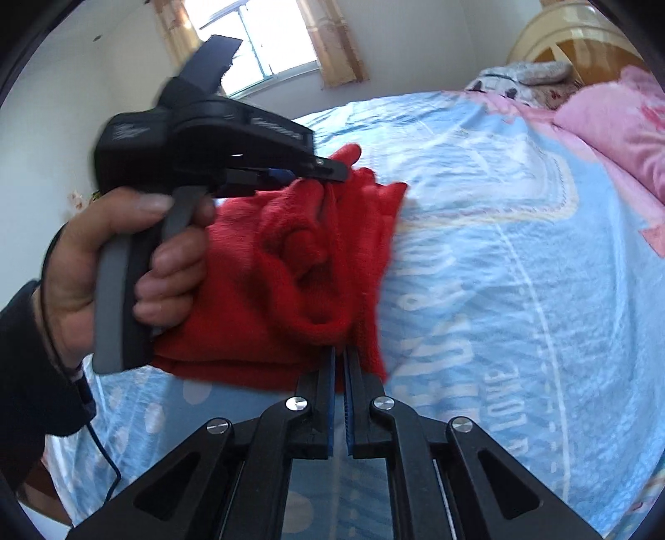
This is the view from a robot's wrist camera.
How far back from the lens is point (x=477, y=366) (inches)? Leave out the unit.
4.5

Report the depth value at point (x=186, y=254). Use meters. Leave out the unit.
0.120

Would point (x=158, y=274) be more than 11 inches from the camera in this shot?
No

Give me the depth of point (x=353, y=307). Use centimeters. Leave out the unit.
12.0

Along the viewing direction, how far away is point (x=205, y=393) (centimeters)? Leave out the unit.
15.1

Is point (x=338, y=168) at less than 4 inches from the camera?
No

